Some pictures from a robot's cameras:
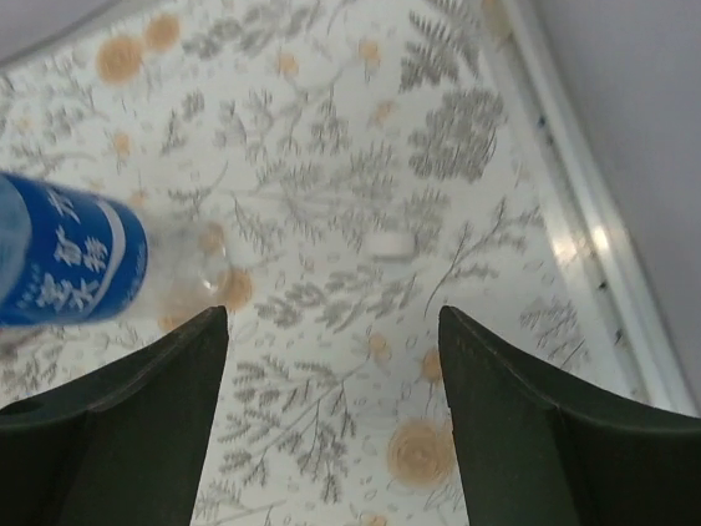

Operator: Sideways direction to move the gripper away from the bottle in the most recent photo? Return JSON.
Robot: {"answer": "right"}
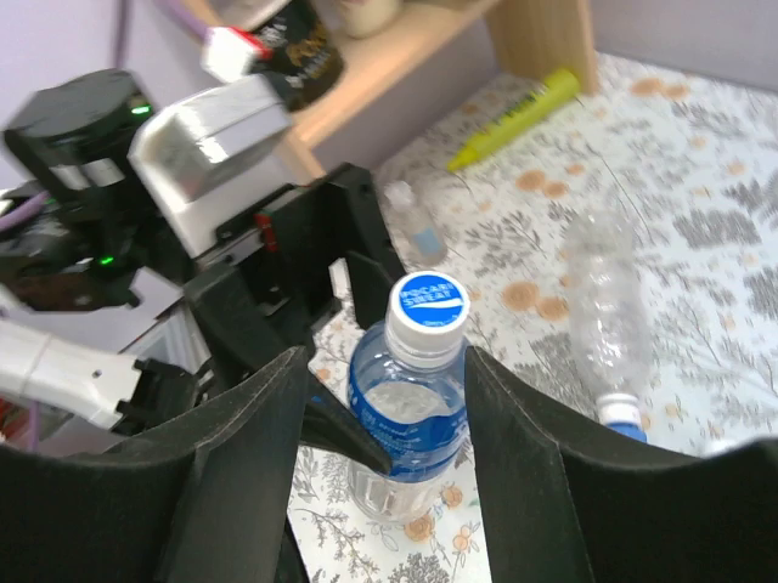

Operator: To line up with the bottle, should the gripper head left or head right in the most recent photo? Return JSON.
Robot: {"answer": "right"}
